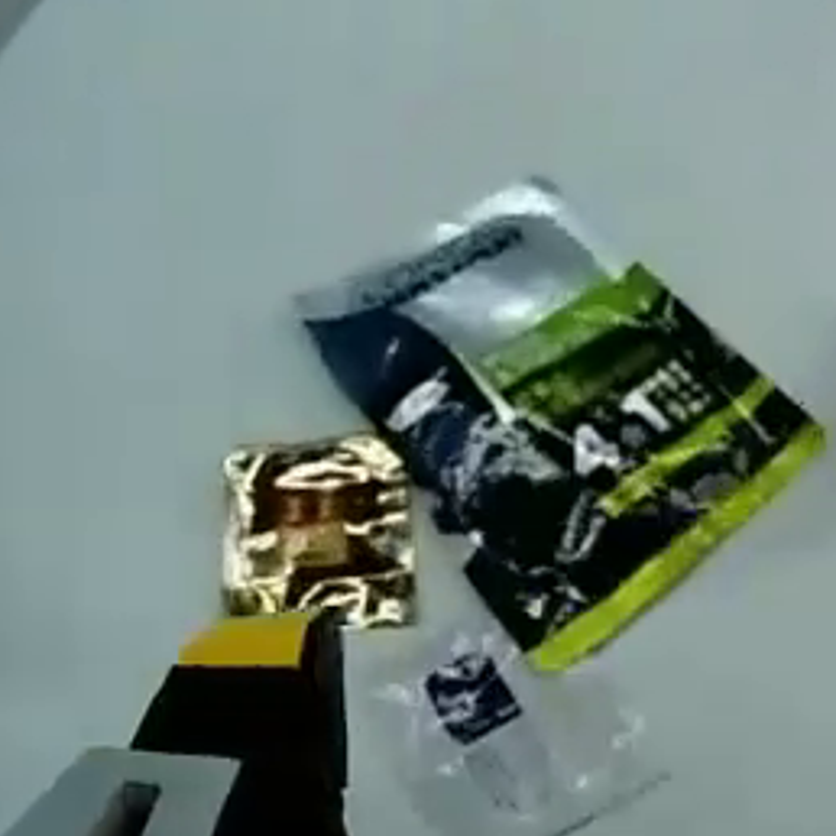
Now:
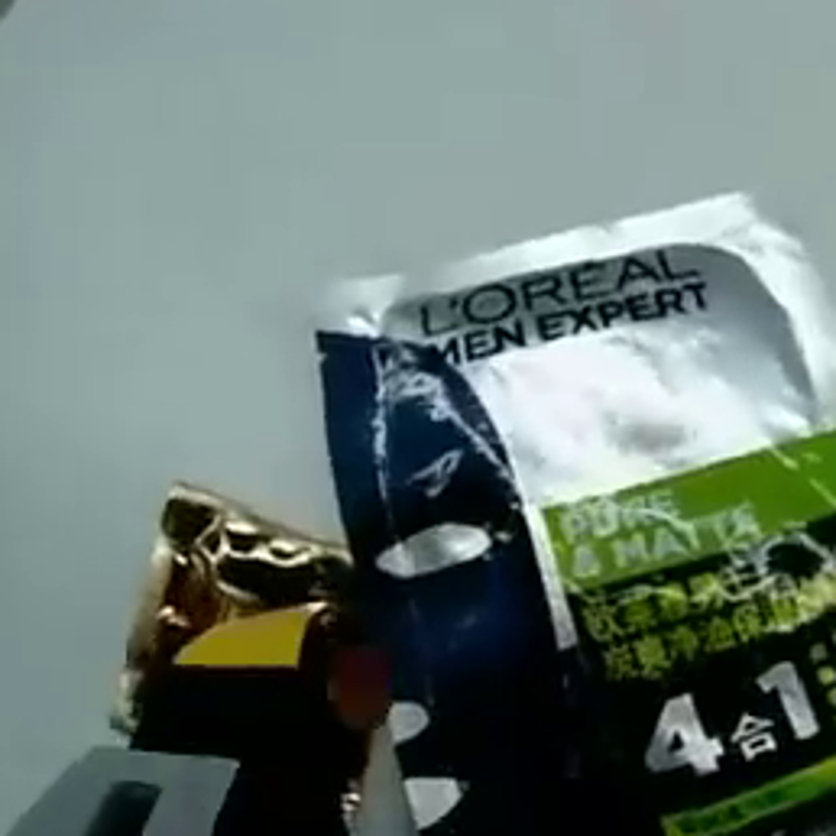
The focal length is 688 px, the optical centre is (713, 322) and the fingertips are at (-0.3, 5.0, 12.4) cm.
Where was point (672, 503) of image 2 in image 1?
[543, 335]
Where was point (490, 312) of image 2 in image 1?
[402, 279]
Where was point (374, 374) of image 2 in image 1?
[348, 332]
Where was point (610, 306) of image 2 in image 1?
[470, 255]
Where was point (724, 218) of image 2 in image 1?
[519, 197]
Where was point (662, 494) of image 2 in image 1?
[535, 332]
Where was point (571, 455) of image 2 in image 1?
[479, 330]
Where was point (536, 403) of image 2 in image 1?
[447, 312]
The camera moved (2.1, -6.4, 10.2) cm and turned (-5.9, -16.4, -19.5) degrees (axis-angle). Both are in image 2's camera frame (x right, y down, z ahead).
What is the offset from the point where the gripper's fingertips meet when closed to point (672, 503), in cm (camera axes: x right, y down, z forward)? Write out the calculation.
Match in image 1: (543, 335)
Lens distortion: small
Without the rotation = (543, 335) rotated by (5.9, 16.4, 19.5) degrees = (757, 242)
Disparity in y = 242 - 503 = -261 px
Pixels from centre = 242 - 322 = -80 px
Depth = (focal length * move down - pixels from centre * move ahead) / disparity = (688 * (-6.4) - (-80) * 10.2) / (-261) = (-4403.2 - (-816)) / (-261) = -3587.2 / (-261) = 13.7 cm
Right of the camera = (x - centre x) * depth / focal length = (672 - 713) * 13.7 / 688 = -0.8 cm
Down from the camera = (y - centre y) * depth / focal length = (503 - 322) * 13.7 / 688 = 3.6 cm
From the fingertips = (right, down, depth) - fingertips = (-0.8, 3.6, 13.7) - (-0.3, 5.0, 12.4) = (-0.5, -1.4, 1.3) cm
Would closing now pinch that exact spot? maybe
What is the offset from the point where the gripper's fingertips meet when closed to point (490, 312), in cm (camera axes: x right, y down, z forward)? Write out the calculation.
Match in image 1: (402, 279)
Lens distortion: too large to triangulate
Estimated depth: about 15.0 cm
Right of the camera = (x - centre x) * depth / focal length = (490 - 713) * 15.0 / 688 = -4.9 cm
Down from the camera = (y - centre y) * depth / focal length = (312 - 322) * 15.0 / 688 = -0.2 cm
From the fingertips = (right, down, depth) - fingertips = (-4.9, -0.2, 15.0) - (-0.3, 5.0, 12.4) = (-4.6, -5.2, 2.6) cm
Would closing now pinch that exact spot? no
